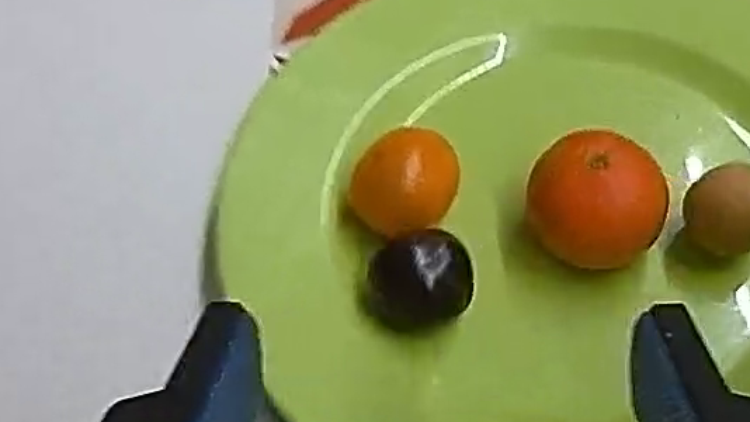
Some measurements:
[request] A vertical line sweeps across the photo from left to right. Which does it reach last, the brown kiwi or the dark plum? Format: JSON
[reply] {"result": "the brown kiwi"}
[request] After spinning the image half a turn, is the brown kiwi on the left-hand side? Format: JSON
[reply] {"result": "yes"}
